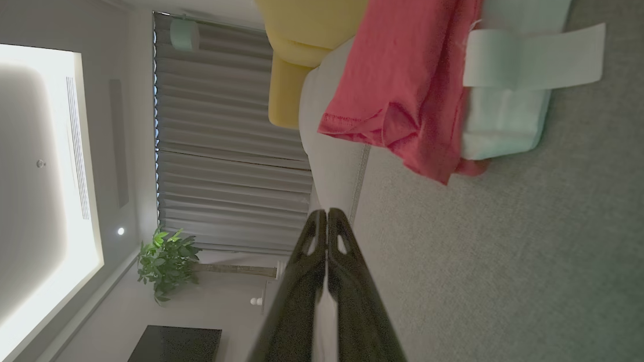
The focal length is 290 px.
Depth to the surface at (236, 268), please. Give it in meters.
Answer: 3.430 m
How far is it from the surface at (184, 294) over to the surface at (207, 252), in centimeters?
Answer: 93.0 cm
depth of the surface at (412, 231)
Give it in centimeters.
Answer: 23.2 cm
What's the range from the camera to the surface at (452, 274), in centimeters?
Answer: 17.7 cm
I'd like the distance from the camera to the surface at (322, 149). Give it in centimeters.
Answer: 86.9 cm
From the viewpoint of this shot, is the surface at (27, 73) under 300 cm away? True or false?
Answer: true
